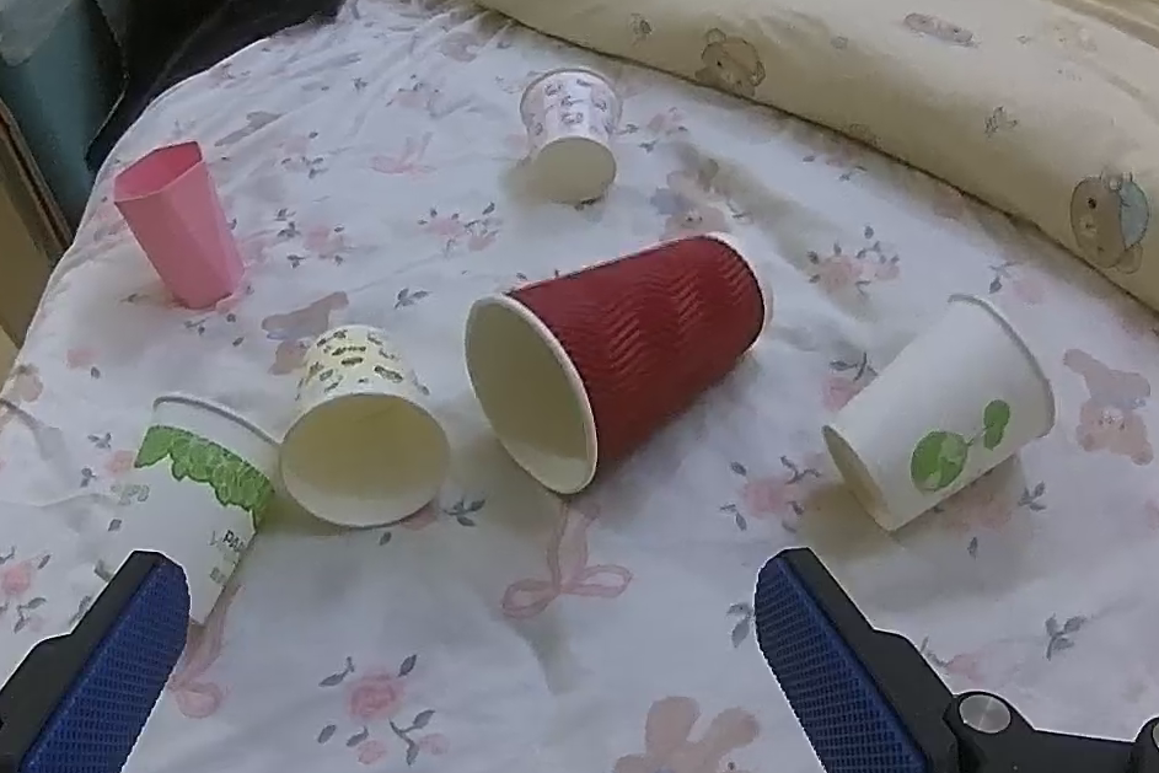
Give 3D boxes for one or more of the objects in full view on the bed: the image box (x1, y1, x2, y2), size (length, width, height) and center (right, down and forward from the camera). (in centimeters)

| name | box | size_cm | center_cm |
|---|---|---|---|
| small white paper cup | [823, 295, 1055, 531] | [8.6, 5.5, 7.1] | [14.1, 2.3, 27.7] |
| red paper cup | [465, 236, 768, 494] | [13.4, 7.4, 8.1] | [2.7, -1.2, 31.9] |
| small white paper cup | [280, 326, 449, 527] | [7.4, 6.0, 6.8] | [-8.5, 1.8, 31.5] |

